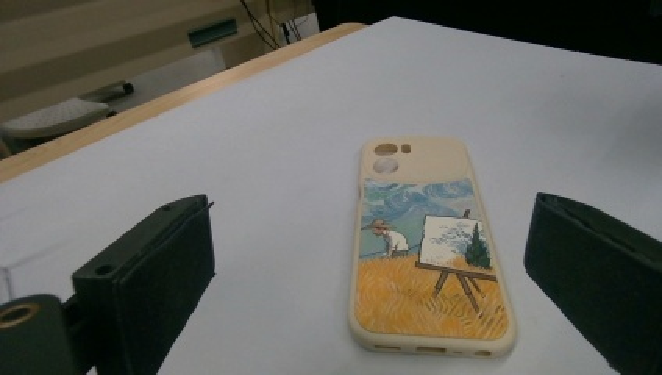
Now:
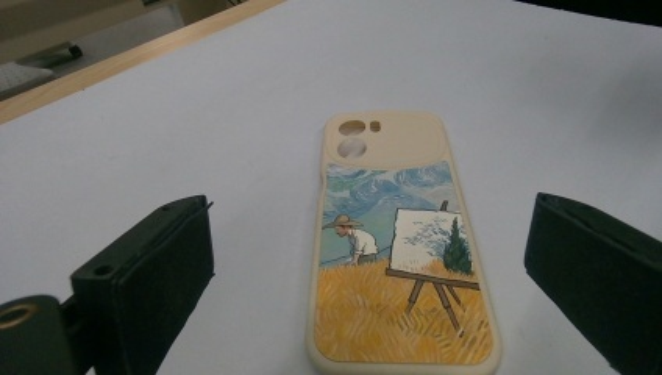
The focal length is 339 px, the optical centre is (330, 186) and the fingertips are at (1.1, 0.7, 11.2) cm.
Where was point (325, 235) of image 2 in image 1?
[363, 234]
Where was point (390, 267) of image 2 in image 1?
[420, 260]
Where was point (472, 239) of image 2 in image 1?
[491, 241]
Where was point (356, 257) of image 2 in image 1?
[390, 252]
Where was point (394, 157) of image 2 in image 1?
[422, 173]
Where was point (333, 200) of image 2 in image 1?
[370, 207]
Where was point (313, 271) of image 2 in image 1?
[353, 262]
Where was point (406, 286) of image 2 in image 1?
[433, 276]
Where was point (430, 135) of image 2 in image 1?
[454, 156]
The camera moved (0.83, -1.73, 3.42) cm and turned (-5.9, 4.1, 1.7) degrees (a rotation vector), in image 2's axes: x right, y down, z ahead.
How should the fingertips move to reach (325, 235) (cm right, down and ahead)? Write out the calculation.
Match in image 1: (363, 234)
Lens distortion: small
With the camera's turn undone = (363, 234) rotated by (5.9, -4.1, -1.7) degrees = (339, 198)
Parallax in y = 198 - 235 = -37 px
Pixels from centre = 198 - 186 = 12 px
Depth = (focal length × move down - pixels from centre × move ahead) / parallax = (339 × (-1.73) - 12 × 3.42) / (-37) = (-586.47 - 41.04) / (-37) = -627.51 / (-37) = 17.0 cm
Right of the camera = (x - centre x) × depth / focal length = (325 - 330) × 17.0 / 339 = -0.3 cm
Down from the camera = (y - centre y) × depth / focal length = (235 - 186) × 17.0 / 339 = 2.5 cm
Offset = (right, down, depth) - fingertips = (-0.3, 2.5, 17.0) - (1.1, 0.7, 11.2) = (-1.4, 1.8, 5.8) cm
Between the fingers? no
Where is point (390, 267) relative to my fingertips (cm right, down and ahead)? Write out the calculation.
Match in image 1: (420, 260)
Lens distortion: small
With the camera's turn undone = (420, 260) rotated by (5.9, -4.1, -1.7) degrees = (395, 221)
Parallax in y = 221 - 267 = -46 px
Pixels from centre = 221 - 186 = 35 px
Depth = (focal length × move down - pixels from centre × move ahead) / parallax = (339 × (-1.73) - 35 × 3.42) / (-46) = (-586.47 - 119.7) / (-46) = -706.17 / (-46) = 15.4 cm
Right of the camera = (x - centre x) × depth / focal length = (390 - 330) × 15.4 / 339 = 2.7 cm
Down from the camera = (y - centre y) × depth / focal length = (267 - 186) × 15.4 / 339 = 3.7 cm
Offset = (right, down, depth) - fingertips = (2.7, 3.7, 15.4) - (1.1, 0.7, 11.2) = (1.6, 3.0, 4.2) cm
Between the fingers? no
